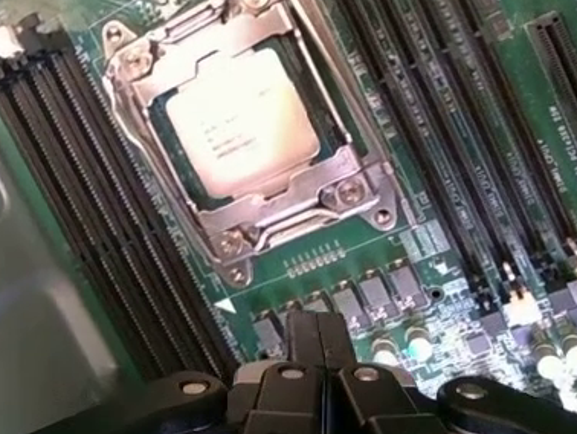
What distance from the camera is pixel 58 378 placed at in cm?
21.8

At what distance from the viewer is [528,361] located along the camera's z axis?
0.210 meters

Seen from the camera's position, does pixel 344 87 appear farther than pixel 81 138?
No

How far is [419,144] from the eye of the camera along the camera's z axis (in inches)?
7.53

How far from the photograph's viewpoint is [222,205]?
20.6 centimetres

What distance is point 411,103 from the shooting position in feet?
0.616

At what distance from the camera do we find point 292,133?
7.63 inches

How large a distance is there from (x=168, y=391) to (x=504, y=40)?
0.142 meters

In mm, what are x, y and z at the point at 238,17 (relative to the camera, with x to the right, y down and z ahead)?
(-16, -64, 188)

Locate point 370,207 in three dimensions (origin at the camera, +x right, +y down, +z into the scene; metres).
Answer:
(0.027, -0.004, 0.202)

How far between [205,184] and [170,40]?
4.9cm

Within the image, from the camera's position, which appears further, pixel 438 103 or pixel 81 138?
pixel 81 138

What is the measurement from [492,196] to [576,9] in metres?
0.061

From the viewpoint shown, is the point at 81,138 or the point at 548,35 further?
the point at 81,138

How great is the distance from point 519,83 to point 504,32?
0.64 inches

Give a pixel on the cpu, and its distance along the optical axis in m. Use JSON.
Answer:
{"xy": [235, 119], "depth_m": 0.195}

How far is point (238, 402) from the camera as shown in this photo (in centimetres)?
11.3

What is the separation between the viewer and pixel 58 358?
22.1 cm
